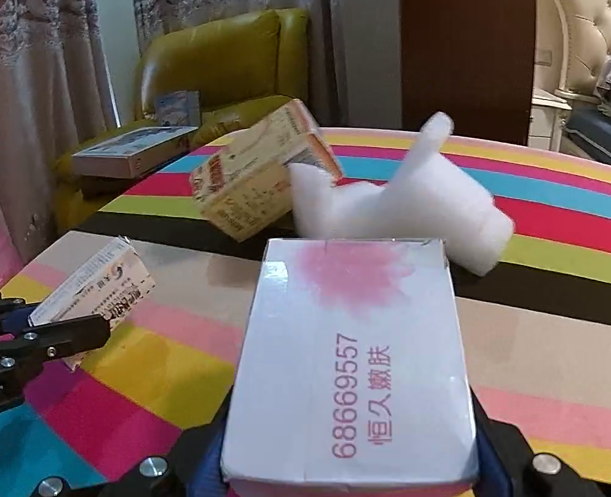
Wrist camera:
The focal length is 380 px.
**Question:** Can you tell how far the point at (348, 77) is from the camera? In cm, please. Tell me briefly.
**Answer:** Along the camera's viewing axis, the point at (348, 77) is 148.2cm out.

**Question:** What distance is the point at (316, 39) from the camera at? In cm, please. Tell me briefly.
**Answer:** The estimated depth of the point at (316, 39) from the camera is 154.8cm.

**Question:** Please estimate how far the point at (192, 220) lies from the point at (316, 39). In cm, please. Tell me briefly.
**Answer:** The point at (192, 220) and the point at (316, 39) are 152.5cm apart.

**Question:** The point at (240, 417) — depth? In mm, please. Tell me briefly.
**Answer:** In this image, the depth of the point at (240, 417) is roughly 90mm.

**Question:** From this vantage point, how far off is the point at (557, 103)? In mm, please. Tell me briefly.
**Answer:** In this image, the depth of the point at (557, 103) is roughly 1310mm.

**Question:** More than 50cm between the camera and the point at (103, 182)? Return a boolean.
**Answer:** true

